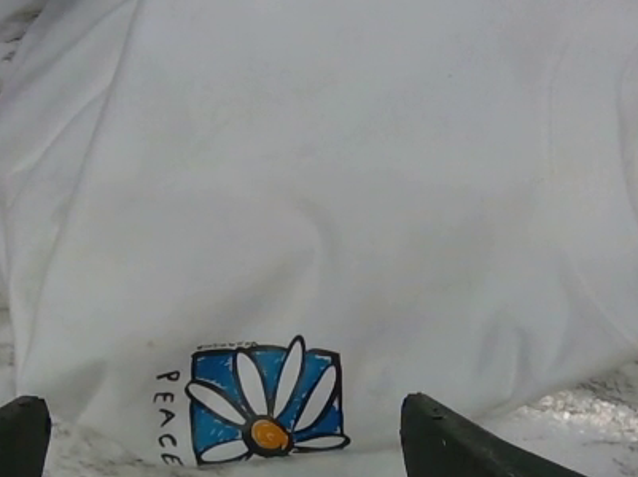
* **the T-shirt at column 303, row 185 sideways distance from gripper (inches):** right 1.2
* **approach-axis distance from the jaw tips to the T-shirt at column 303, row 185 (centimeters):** 13.9
